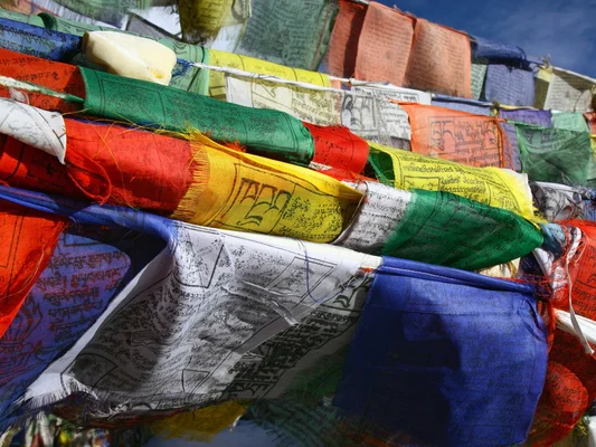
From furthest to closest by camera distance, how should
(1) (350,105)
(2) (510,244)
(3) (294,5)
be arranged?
(3) (294,5) → (1) (350,105) → (2) (510,244)

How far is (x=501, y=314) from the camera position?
3.20 ft

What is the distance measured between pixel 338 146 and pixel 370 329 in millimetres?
283

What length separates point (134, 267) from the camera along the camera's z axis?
0.75 meters

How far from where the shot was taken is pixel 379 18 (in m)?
1.74

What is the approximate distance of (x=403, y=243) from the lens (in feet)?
3.02

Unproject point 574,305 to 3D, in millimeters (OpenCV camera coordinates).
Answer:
(493, 147, 1075)

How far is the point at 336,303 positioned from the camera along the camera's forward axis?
0.90 meters

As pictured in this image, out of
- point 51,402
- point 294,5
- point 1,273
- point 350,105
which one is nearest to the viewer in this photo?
point 1,273

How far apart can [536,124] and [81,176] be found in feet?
4.25

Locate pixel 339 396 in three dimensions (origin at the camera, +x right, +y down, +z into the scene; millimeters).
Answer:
(67, 278, 976)

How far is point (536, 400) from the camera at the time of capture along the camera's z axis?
104cm

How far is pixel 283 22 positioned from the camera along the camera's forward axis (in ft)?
5.36

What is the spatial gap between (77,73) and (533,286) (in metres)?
0.79

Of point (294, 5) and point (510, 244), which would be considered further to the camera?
point (294, 5)

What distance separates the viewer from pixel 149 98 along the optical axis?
2.52 feet

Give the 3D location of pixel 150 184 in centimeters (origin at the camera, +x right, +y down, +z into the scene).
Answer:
(-17, -4, 69)

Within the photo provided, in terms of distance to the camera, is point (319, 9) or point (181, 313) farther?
point (319, 9)

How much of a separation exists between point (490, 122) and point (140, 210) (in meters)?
0.98

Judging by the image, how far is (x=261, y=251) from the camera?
2.58 feet

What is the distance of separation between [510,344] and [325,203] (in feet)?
1.32

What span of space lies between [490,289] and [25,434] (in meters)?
1.13

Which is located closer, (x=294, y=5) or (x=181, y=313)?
(x=181, y=313)
